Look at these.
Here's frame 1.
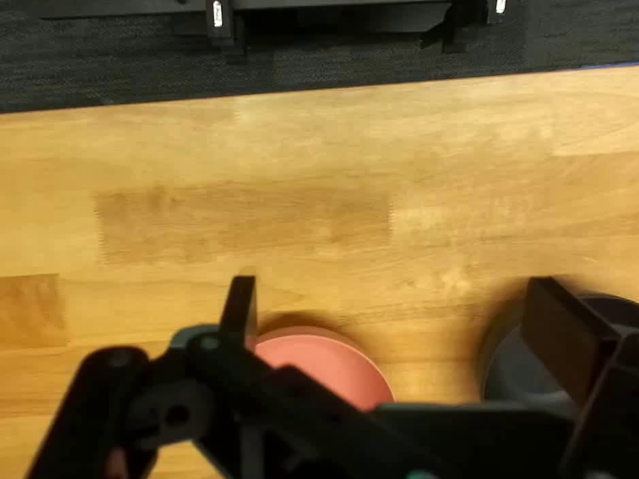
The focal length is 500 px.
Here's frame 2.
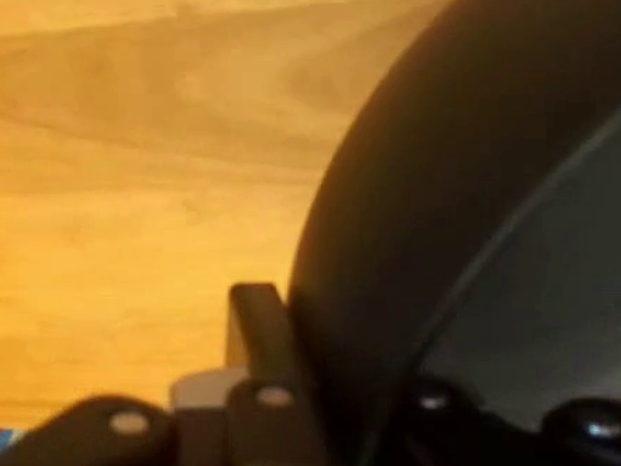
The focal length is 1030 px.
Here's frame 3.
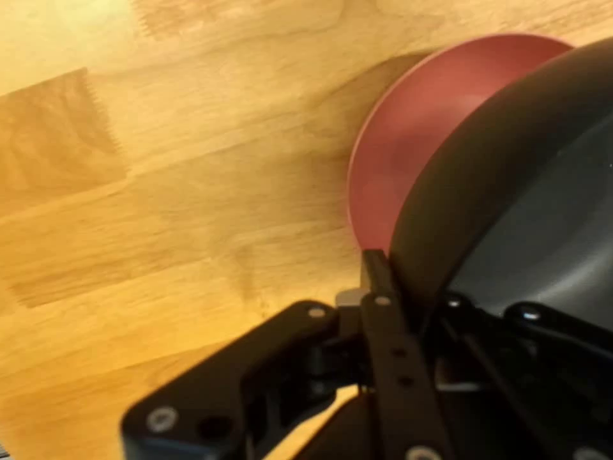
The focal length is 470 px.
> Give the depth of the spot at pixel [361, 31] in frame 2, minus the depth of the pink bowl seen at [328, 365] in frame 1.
-98mm
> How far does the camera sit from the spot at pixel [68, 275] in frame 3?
369mm
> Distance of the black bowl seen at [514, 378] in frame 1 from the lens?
503mm
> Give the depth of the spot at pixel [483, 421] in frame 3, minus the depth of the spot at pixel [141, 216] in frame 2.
-367mm
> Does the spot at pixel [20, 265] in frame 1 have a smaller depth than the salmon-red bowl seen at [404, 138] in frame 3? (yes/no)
No
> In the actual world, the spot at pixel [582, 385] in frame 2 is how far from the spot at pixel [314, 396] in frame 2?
105mm
